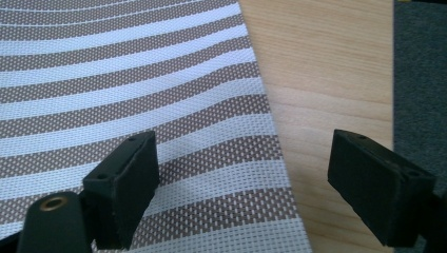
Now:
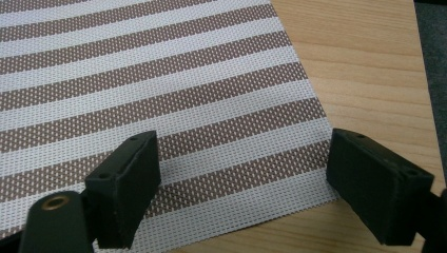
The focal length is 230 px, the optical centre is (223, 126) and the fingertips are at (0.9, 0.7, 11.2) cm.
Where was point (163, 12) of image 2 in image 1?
[153, 24]
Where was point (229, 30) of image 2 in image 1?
[208, 37]
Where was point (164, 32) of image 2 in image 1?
[157, 40]
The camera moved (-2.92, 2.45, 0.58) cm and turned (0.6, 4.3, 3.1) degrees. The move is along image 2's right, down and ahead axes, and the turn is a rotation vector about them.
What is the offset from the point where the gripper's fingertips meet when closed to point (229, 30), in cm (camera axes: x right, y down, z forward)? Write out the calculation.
Match in image 1: (208, 37)
Lens distortion: small
With the camera's turn undone = (208, 37) rotated by (-0.6, -4.3, -3.1) degrees = (186, 40)
Parallax in x = 186 - 229 = -43 px
Pixels from centre = 186 - 223 = -37 px
Depth = (focal length · move right - pixels from centre · move ahead) / parallax = (230 · (-2.92) - (-37) · 0.58) / (-43) = (-671.6 - (-21.46)) / (-43) = -650.14 / (-43) = 15.1 cm
Right of the camera = (x - centre x) · depth / focal length = (229 - 223) · 15.1 / 230 = 0.4 cm
Down from the camera = (y - centre y) · depth / focal length = (30 - 126) · 15.1 / 230 = -6.3 cm
Offset = (right, down, depth) - fingertips = (0.4, -6.3, 15.1) - (0.9, 0.7, 11.2) = (-0.5, -7.0, 3.9) cm
Between the fingers? no
